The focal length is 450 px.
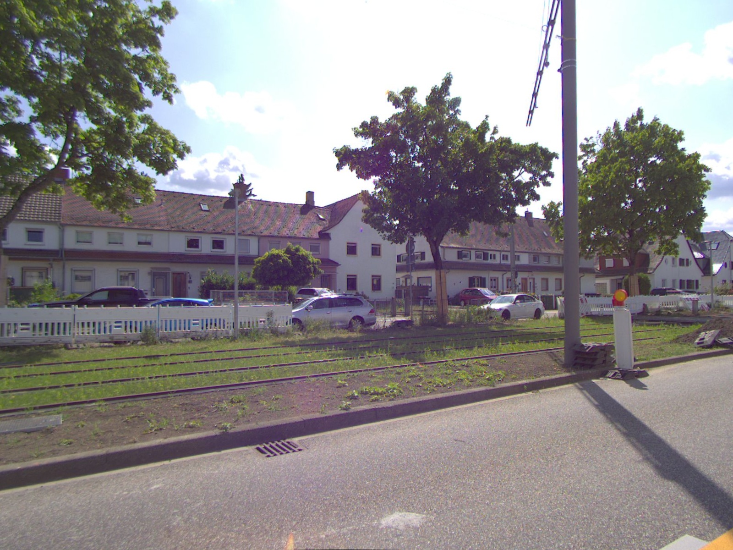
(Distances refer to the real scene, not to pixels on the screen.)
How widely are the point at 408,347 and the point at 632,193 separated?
69.4 feet

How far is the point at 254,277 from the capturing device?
25897mm

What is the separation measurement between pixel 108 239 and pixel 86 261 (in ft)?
6.24

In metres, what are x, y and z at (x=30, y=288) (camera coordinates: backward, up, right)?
(-23.73, -0.72, -18.24)

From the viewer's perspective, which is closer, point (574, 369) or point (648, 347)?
point (574, 369)

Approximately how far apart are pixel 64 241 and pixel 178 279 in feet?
23.2

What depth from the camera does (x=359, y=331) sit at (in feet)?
50.3

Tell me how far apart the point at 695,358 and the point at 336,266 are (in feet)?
96.5

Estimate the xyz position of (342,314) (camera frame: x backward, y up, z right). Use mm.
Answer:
(-17164, -1450, -931)

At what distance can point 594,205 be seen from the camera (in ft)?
85.4

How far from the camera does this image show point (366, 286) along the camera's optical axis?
3915cm

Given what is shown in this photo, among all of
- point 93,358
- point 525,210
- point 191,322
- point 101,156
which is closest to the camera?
point 93,358

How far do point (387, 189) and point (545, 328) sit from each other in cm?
895

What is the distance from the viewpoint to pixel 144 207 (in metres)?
31.3

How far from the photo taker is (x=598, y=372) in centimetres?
831

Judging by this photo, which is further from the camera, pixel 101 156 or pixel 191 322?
pixel 101 156

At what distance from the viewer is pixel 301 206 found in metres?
40.0

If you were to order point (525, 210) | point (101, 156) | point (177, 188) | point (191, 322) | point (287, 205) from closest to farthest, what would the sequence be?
1. point (191, 322)
2. point (101, 156)
3. point (177, 188)
4. point (287, 205)
5. point (525, 210)

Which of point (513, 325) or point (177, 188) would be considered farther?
point (177, 188)

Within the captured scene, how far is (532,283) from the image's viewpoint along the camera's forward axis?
51546mm

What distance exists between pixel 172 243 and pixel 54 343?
798 inches

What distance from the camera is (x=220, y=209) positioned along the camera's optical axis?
114 ft

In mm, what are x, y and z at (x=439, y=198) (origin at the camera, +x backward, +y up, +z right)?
(-17228, 2768, 2724)
